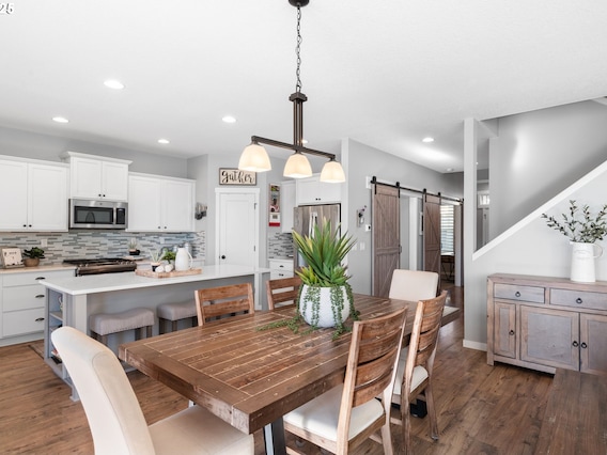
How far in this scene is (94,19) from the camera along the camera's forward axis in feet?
6.92

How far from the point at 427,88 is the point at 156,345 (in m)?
2.97

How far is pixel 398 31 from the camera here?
2.20m

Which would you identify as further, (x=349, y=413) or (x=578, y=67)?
(x=578, y=67)

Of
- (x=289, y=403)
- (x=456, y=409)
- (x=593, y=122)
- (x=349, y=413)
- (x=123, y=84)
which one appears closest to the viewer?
(x=289, y=403)

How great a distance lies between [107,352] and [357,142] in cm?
443

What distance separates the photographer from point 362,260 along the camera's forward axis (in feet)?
16.4

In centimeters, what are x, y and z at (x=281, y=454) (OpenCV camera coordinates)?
(-9, 98, 148)

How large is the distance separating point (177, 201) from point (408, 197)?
4.23 metres

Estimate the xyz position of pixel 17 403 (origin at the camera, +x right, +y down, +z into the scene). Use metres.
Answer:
(-2.19, 1.35, 2.66)

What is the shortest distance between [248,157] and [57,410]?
2349mm

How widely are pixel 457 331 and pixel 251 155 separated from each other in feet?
12.7

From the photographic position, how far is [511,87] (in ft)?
10.0

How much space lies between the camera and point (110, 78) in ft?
9.59

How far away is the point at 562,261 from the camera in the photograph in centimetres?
337

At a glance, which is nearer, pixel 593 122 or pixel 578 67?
pixel 578 67

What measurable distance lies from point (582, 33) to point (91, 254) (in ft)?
19.5

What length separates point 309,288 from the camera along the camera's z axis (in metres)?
1.92

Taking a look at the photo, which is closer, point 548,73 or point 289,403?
point 289,403

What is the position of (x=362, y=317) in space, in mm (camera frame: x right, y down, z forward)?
(378, 576, 2179)

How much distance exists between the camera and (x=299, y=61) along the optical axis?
8.31ft

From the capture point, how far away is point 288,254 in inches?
248

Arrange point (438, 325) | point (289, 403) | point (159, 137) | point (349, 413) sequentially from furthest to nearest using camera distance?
point (159, 137) > point (438, 325) > point (349, 413) > point (289, 403)
